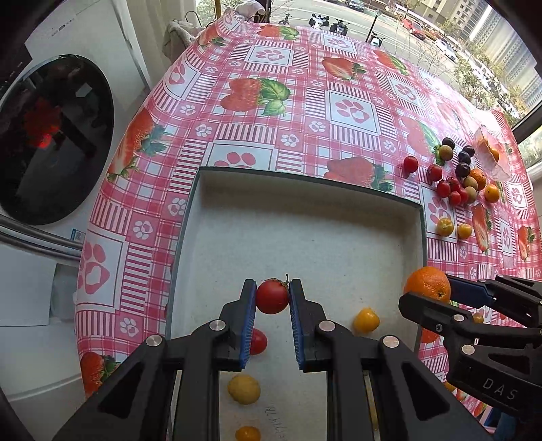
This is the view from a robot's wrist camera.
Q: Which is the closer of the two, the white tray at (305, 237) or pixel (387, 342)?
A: Pixel (387, 342).
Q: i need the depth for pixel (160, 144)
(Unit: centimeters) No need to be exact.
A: 19 cm.
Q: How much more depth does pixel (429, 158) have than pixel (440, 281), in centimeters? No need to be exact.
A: 12 cm.
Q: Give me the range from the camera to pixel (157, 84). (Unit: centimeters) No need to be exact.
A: 16 cm.
